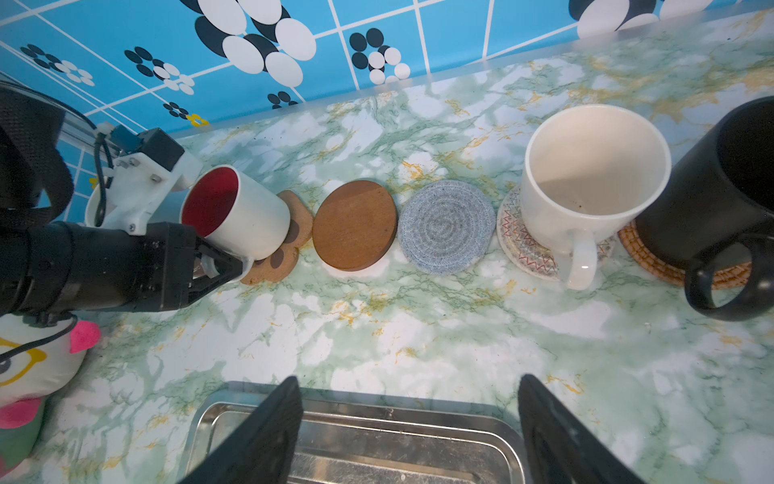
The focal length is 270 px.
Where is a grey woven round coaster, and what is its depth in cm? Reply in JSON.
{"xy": [446, 226], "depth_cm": 30.1}
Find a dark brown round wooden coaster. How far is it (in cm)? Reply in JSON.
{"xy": [355, 224], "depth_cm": 32.9}
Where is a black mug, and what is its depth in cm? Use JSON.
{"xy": [720, 188], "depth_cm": 16.3}
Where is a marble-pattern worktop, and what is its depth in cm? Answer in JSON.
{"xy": [377, 327], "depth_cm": 28.9}
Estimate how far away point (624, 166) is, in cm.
20.2
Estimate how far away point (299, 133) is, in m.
0.432
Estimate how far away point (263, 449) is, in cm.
7.5
